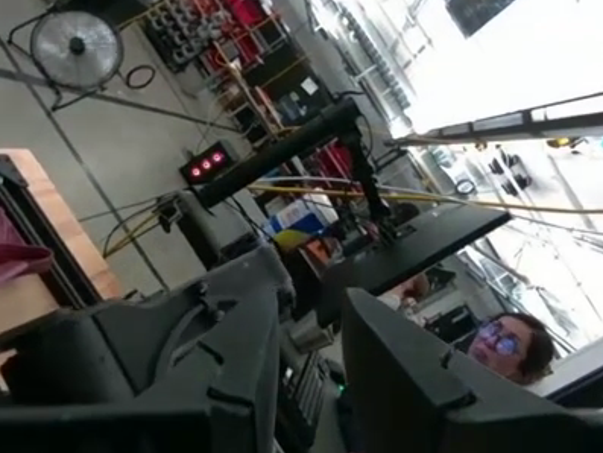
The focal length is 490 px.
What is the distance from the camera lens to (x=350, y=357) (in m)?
0.095

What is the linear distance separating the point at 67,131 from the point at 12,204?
245.3cm

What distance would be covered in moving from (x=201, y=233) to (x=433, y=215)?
570mm

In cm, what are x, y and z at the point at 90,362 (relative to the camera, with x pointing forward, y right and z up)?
(25.3, -11.2, -7.2)

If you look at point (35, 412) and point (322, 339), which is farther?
point (322, 339)

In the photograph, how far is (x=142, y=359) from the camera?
285 mm

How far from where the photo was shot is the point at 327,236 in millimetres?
1331

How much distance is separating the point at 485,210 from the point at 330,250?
0.448 m

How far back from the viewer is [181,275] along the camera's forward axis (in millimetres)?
3185

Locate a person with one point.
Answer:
[503, 347]

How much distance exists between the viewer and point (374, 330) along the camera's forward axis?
8.3cm

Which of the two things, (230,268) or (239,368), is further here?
(230,268)

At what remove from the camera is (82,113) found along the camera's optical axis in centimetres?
320.3

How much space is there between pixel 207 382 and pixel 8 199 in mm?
755

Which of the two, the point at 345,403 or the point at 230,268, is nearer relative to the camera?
the point at 230,268

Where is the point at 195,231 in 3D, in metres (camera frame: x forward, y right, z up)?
(1.021, -0.224, -0.011)

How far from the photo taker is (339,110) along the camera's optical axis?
1.029 m

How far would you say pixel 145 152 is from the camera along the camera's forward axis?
12.525ft
